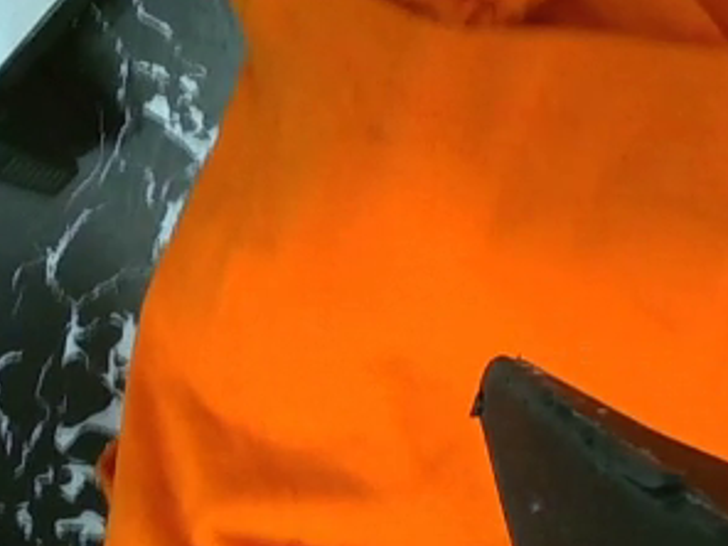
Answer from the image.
Q: need distance the orange t-shirt at (539, 242) to the spot at pixel (151, 217)
A: 10.3 cm
Q: need distance the spot at pixel (399, 254) to the spot at pixel (320, 446)
A: 6.4 cm
Q: need distance the spot at pixel (173, 311) to the spot at pixel (525, 480)
A: 10.9 cm
Q: need distance the spot at pixel (345, 485) to the spot at pixel (542, 475)
A: 11.0 cm
Q: How far does the spot at pixel (525, 480) lie from the point of view of this shot?
A: 13.9 cm
Q: Could you figure out which of the spot at pixel (320, 446) and the orange t-shirt at (539, 242) is farther away?
A: the spot at pixel (320, 446)
Q: Has the spot at pixel (173, 311) got more than 10 cm of space between it and the camera?
A: yes
